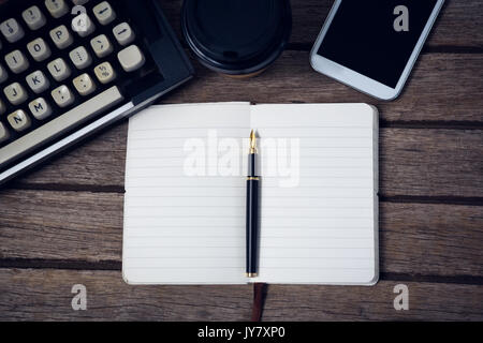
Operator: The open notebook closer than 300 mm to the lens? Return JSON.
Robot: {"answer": false}
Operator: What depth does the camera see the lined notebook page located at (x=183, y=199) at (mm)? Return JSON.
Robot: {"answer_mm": 575}
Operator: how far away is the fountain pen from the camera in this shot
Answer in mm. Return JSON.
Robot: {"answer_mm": 560}
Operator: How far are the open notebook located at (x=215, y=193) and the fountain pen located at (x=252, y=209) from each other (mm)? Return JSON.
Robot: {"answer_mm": 36}
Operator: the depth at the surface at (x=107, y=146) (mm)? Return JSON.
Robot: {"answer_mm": 590}
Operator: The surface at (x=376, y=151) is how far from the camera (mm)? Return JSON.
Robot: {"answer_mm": 572}
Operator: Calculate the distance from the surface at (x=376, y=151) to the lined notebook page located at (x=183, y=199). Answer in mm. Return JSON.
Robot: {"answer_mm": 164}
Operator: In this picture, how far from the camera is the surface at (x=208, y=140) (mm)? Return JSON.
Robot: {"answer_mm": 577}
